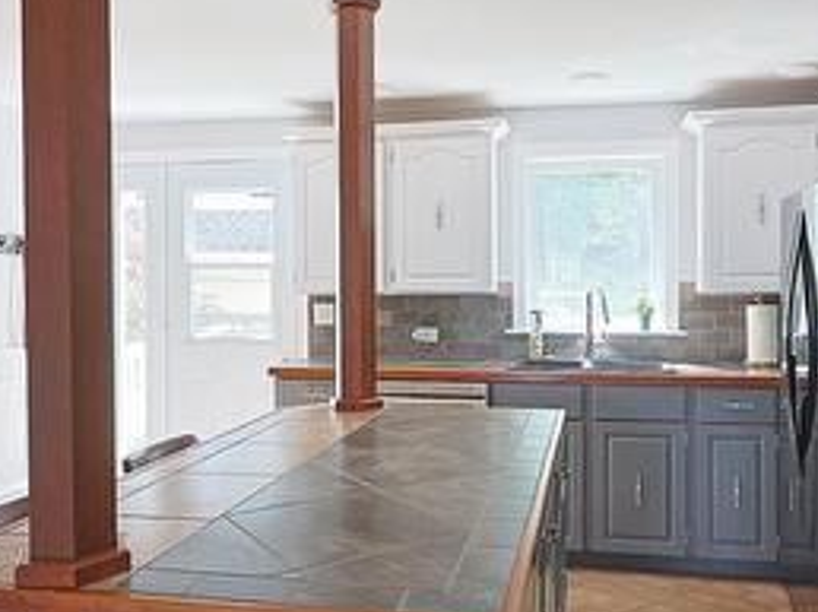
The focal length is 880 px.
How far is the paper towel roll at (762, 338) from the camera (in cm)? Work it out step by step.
Edges: (761, 302), (762, 366)
Actual span ≈ 32.0 cm
Span in the image = sqrt((762 - 761)^2 + (366 - 302)^2) = 64 px
Depth = focal length * actual span / span in the image = 880 * 32.0 / 64 = 440.0 cm
